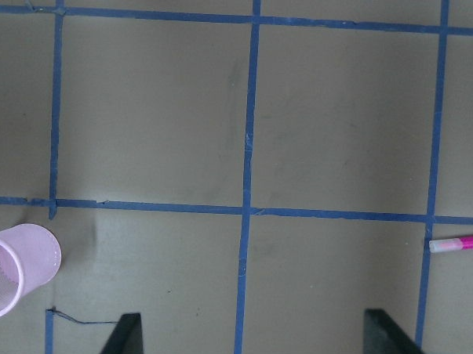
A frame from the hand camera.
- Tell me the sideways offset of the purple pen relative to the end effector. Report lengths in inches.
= right: 11.3
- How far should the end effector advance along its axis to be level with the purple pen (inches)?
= 11.9
